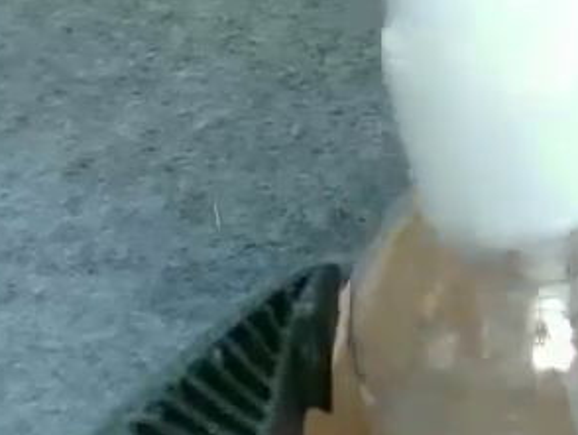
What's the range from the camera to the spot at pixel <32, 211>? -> 23.6 centimeters
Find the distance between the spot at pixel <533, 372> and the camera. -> 9.2 centimeters
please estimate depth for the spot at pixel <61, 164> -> 24.4 centimeters
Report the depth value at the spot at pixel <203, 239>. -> 22.2 centimeters
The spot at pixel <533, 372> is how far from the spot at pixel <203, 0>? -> 20.6 centimeters
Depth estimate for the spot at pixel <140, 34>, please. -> 26.9 centimeters
